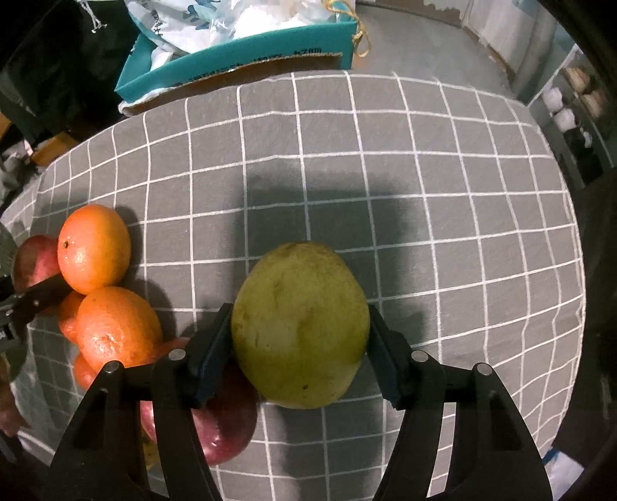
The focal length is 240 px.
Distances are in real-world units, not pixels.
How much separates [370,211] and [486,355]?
136 millimetres

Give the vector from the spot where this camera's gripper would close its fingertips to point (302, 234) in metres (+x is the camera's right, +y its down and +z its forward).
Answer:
(0.001, -0.046, 0.018)

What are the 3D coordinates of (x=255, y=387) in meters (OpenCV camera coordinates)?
(-0.019, 0.061, 0.092)

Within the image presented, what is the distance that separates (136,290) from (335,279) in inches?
5.88

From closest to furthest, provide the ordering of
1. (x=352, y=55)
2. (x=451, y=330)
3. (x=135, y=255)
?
(x=451, y=330) → (x=135, y=255) → (x=352, y=55)

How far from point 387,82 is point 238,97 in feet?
0.366

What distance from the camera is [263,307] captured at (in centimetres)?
8.8

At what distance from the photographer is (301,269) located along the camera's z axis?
0.310ft

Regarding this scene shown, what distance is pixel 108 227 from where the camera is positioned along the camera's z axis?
4.69 inches

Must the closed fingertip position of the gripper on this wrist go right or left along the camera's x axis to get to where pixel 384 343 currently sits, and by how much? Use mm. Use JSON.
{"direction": "right", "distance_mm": 32}

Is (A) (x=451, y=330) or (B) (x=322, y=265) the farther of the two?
(A) (x=451, y=330)

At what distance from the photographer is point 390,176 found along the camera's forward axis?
0.478ft

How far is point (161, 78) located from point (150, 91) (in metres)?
0.030

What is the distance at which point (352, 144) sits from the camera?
147 mm

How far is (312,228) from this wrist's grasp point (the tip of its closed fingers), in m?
0.053

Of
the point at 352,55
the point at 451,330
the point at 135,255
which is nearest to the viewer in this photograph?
the point at 451,330

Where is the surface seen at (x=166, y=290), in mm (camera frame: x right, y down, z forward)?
(-93, 29, 148)

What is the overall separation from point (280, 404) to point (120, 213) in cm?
18.3

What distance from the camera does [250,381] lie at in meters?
0.093

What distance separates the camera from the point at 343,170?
0.148 meters

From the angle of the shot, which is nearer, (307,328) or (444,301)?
(307,328)

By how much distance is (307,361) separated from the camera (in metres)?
0.080

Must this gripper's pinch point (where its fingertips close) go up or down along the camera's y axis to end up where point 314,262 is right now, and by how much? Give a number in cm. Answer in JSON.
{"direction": "up", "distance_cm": 3.1}

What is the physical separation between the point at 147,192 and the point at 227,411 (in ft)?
0.527

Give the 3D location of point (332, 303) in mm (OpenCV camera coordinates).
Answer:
(13, 20, 87)

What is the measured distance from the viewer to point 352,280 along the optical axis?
0.330 feet

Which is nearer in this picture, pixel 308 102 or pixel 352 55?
pixel 308 102
